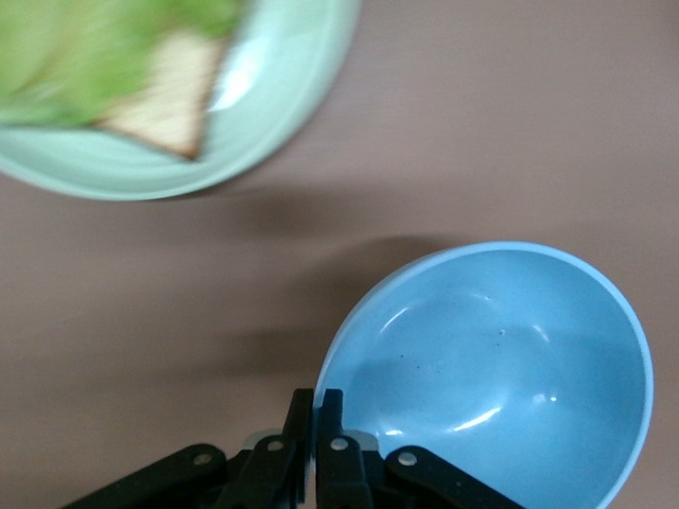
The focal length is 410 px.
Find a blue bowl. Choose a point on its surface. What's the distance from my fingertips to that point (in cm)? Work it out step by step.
Where the fingertips would meet: at (317, 414), depth ≈ 16.4 cm
Blue bowl: at (499, 355), depth ≈ 18.3 cm
Ahead = object depth - fingertip depth = 18.3 - 16.4 = 1.9 cm
Right of the fingertips ≈ 8.0 cm
Down from the fingertips ≈ -1.9 cm
Straight-line distance = √(ahead² + right² + down²) = √(1.9² + 8.0² + (-1.9)²) = 8.4 cm
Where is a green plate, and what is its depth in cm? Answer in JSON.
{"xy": [291, 42], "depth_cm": 18.9}
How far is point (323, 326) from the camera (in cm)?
23.2
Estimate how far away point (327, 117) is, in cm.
20.8
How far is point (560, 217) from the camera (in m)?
0.234
